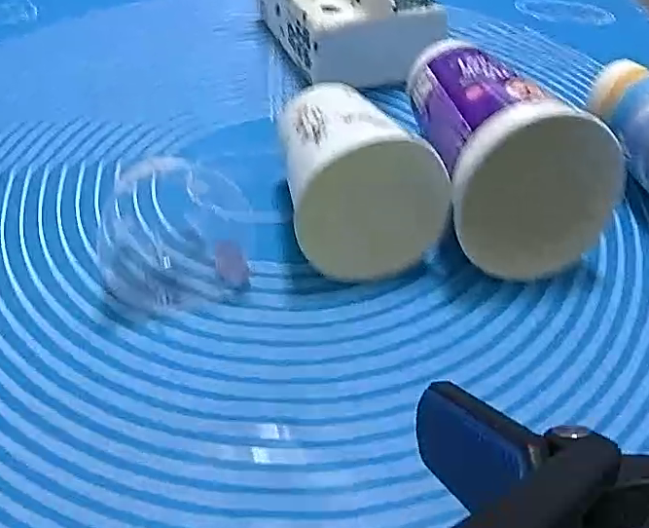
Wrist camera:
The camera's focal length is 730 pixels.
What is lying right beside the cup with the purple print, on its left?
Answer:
A mostly white paper cup is lying next to it on the left.
Which lies at the greater depth: the purple cup located at [514, 161] or the point located at [343, 19]?
Answer:
The point located at [343, 19]
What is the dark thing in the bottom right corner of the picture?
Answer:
It looks like part of the gripper, with a dark blue pad on its finger.
hey which is further back, the point at [264, 161] or the point at [620, 362]
Answer:
The point at [264, 161]
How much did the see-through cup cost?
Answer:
I can't tell that from a photo.
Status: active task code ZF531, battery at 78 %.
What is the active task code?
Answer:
The active task code is ZF531.
How far does the point at [166, 25] lie from the point of view of this shot?
Answer:
50.7 cm
